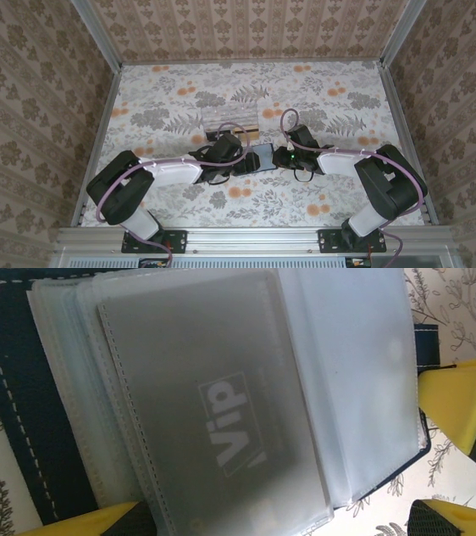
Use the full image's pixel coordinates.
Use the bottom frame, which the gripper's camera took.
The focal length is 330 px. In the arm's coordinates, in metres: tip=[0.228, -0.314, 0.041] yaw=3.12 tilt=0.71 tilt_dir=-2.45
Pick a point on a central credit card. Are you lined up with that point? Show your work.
Central credit card: pixel (220, 446)
Where the gripper would land, going straight down: (255, 502)
Error right in the picture ~ -0.012 m
Error up in the picture ~ 0.020 m
Picture right, in the arm's axes = (cos(yaw), sin(yaw)) = (cos(3.12), sin(3.12)) = (-1.000, 0.022)
Picture up, in the arm's axes = (-sin(yaw), cos(yaw)) = (-0.022, -1.000)
Move = error right * picture right + error up * picture up = -0.012 * (-1.000, 0.022) + 0.020 * (-0.022, -1.000) = (0.012, -0.020) m
New position = tip + move = (0.228, -0.314) + (0.012, -0.020) = (0.240, -0.334) m
Distance to move = sqrt(0.012**2 + (-0.020)**2) = 0.023 m
Lined up (within 0.02 m)? 0.023 >= 0.02, so no
